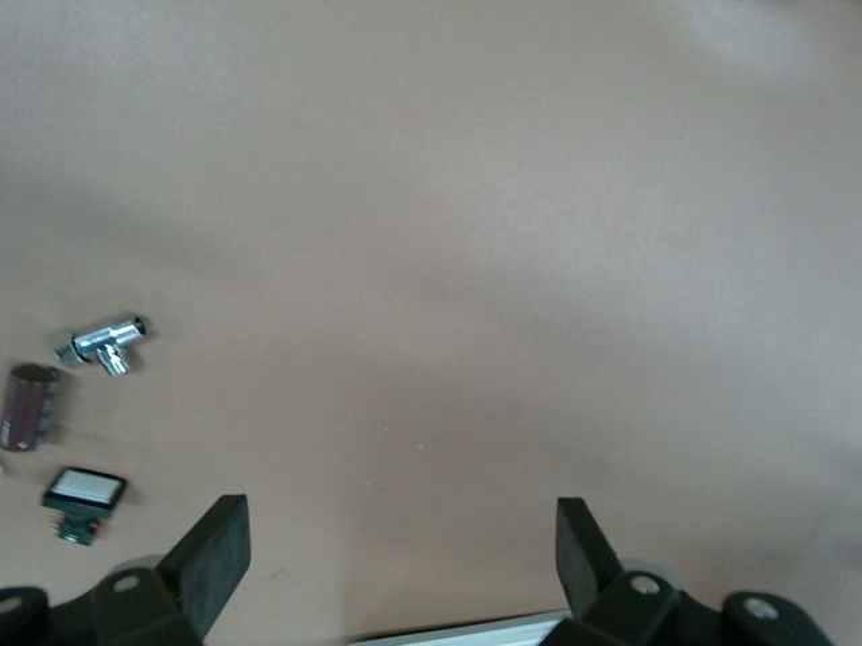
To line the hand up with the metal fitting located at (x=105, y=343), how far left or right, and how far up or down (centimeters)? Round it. 23 left / 3 up
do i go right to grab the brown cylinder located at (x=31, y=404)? nope
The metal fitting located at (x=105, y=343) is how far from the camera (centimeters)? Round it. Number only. 38
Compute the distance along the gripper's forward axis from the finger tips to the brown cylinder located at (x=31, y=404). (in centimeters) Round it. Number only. 21
